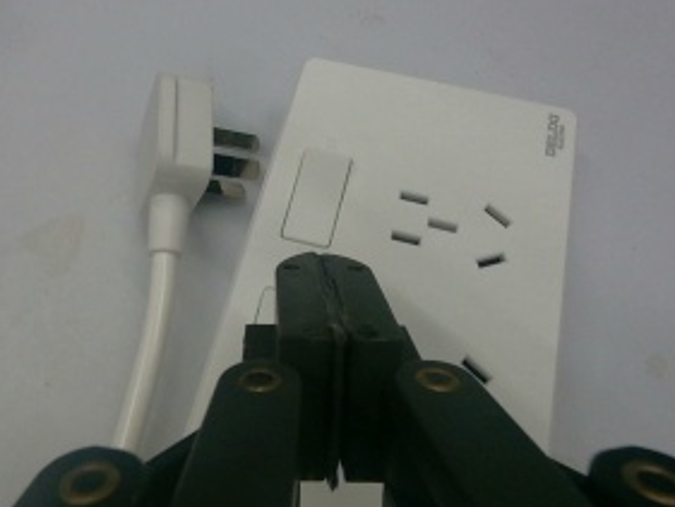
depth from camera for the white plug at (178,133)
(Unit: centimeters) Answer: I'd say 14.2 centimeters.
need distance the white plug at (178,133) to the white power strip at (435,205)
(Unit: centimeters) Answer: Roughly 7.4 centimeters.
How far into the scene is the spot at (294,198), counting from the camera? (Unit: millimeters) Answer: That's 147 millimeters.
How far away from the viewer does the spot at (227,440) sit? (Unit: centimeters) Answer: It's about 5.9 centimeters away.
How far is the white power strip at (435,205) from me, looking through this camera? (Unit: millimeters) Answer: Maybe 150 millimeters.
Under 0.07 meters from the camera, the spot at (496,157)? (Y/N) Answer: N
